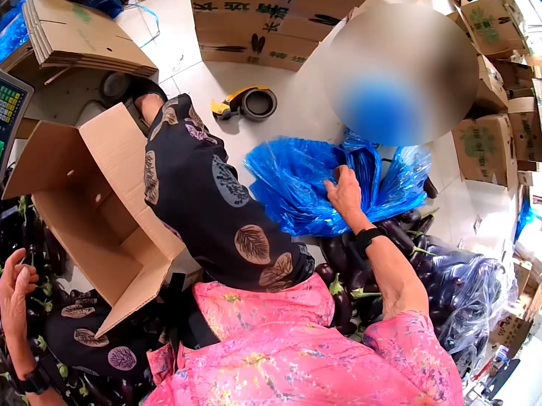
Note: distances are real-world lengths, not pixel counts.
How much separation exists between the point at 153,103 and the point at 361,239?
0.578 meters

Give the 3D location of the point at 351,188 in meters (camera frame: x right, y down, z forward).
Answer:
(0.177, -0.034, 0.477)

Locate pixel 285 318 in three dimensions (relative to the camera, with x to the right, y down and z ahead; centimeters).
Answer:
(2.3, 18.2, 32.4)

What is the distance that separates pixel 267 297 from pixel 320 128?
0.510 metres

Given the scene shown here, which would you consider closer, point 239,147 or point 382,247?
point 382,247

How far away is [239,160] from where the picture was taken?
62.4 cm

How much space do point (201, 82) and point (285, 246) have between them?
0.524m

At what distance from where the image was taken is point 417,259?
26.21 inches

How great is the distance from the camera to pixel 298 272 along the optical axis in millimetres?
365

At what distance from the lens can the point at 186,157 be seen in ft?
0.664

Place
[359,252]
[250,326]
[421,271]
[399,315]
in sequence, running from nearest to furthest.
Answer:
[399,315]
[250,326]
[359,252]
[421,271]

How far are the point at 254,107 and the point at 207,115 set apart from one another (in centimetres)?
13.5

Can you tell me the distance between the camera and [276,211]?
2.080 ft

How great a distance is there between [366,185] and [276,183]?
25.8cm

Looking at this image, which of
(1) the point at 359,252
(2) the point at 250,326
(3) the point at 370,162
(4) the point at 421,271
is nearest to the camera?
(2) the point at 250,326

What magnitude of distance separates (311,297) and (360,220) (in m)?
0.180

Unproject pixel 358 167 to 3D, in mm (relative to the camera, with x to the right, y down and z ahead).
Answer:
(246, -102, 599)

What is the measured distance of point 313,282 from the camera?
0.396 m

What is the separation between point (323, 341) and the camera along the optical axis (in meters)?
0.204

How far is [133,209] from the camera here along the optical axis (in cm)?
30.7

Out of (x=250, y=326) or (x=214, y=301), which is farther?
(x=214, y=301)

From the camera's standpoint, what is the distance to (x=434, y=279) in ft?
1.992

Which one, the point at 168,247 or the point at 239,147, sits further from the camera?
the point at 239,147
